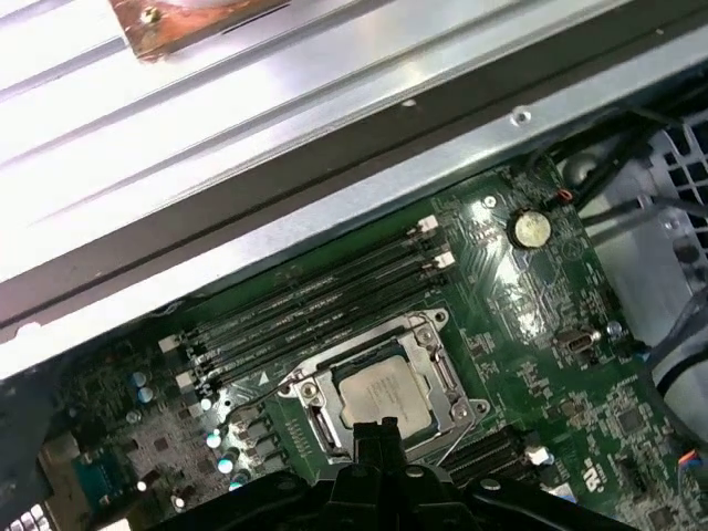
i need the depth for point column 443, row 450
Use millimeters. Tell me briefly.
That's 241 mm.
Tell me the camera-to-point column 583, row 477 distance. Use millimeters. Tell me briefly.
245 mm.
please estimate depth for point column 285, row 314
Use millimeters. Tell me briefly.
Around 240 mm.
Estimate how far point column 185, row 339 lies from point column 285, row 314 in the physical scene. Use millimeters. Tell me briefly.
55 mm
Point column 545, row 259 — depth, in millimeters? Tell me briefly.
The camera is 246 mm from point column 545, row 259.
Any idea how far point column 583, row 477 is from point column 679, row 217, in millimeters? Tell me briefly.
Close to 162 mm.
